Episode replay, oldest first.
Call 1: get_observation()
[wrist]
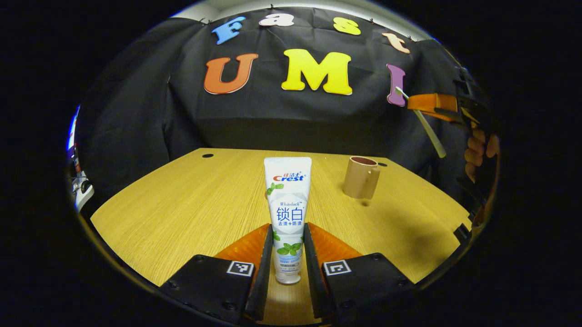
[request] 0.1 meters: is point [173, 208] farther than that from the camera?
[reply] Yep.
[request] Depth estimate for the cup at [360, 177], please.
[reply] 0.310 meters.
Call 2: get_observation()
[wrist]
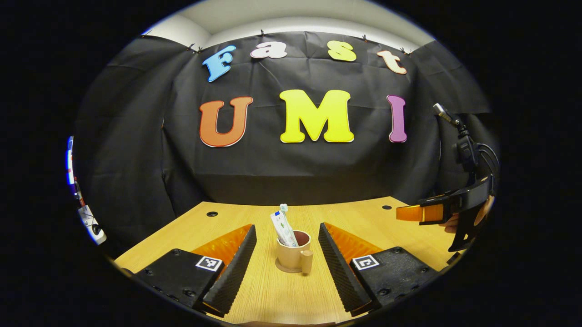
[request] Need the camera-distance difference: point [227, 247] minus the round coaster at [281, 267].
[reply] -0.172 meters.
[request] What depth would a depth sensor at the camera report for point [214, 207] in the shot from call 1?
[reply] 0.260 meters.
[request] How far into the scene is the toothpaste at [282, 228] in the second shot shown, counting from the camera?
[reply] 0.269 meters.
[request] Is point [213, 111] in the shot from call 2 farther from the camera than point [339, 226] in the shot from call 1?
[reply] Yep.
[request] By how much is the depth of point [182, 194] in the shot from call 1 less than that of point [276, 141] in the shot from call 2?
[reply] 0.343 meters.
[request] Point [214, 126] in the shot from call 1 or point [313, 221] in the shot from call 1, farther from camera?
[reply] Point [214, 126] in the shot from call 1.
